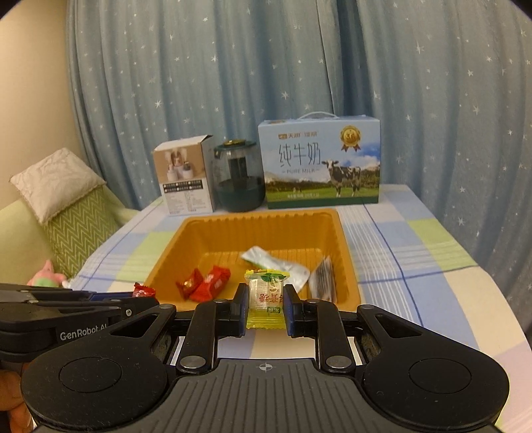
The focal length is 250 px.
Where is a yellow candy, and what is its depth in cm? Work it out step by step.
Position in the image: (267, 294)
Edge pixels: (267, 268), (267, 329)
Span in the image = 329 - 268 = 61 px
True span ~ 3.7 cm
Distance from the camera = focal length * true span / span in the image = 250 * 3.7 / 61 = 15.2 cm
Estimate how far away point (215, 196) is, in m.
0.637
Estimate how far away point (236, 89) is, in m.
0.755
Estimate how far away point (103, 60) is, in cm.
86.6
